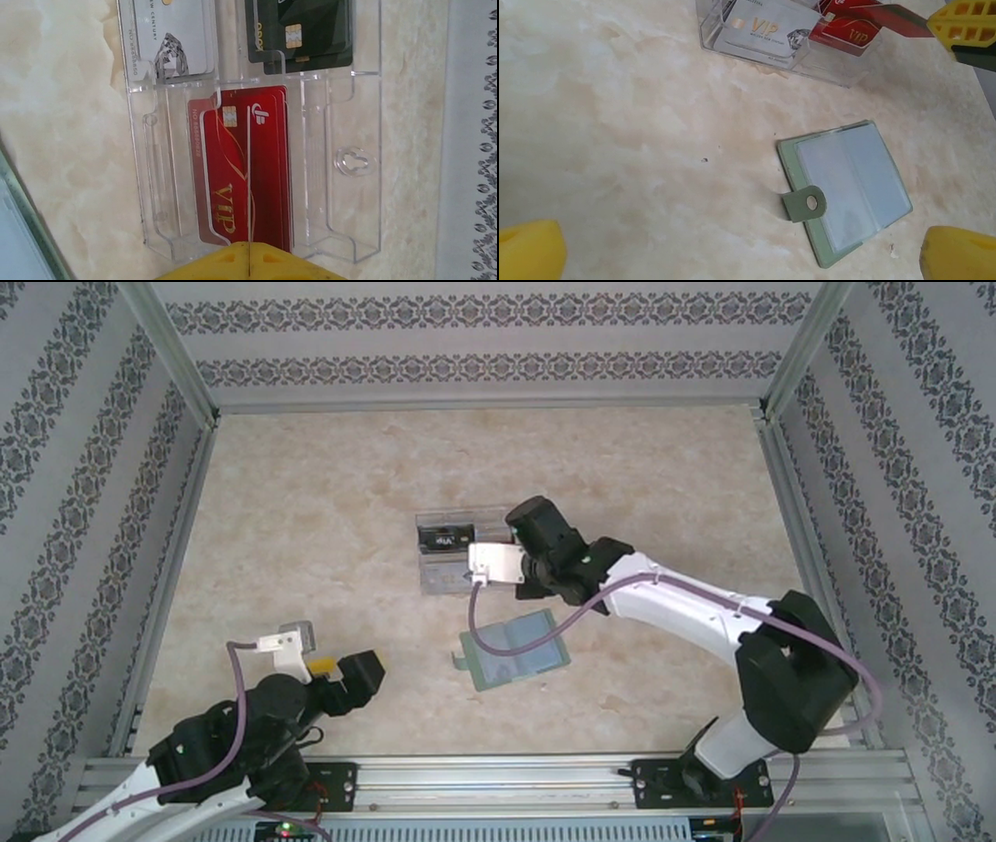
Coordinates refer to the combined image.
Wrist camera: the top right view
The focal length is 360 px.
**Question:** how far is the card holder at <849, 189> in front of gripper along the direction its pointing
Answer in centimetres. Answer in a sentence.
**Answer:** Measured along the approach axis, the fingertips are short of the card holder at <849, 189> by 19.0 cm.

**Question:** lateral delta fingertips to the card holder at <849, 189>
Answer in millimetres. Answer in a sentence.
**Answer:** The horizontal offset in the image from the tool tip to the card holder at <849, 189> is 96 mm to the right.

